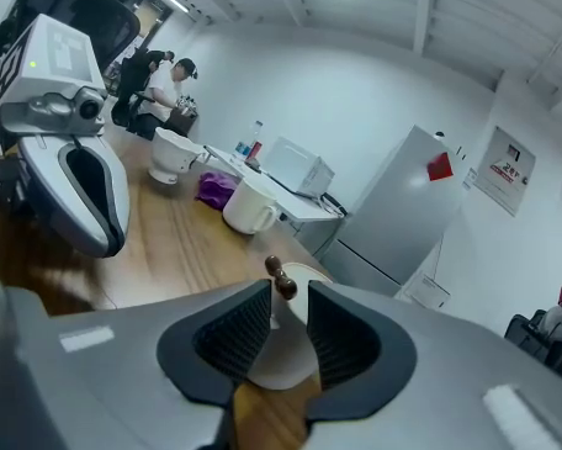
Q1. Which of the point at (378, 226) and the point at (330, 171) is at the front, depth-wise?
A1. point at (378, 226)

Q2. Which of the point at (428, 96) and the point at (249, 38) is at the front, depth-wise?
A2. point at (428, 96)

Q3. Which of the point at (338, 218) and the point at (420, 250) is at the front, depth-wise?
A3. point at (420, 250)

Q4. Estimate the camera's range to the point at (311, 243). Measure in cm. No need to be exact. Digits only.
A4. 140

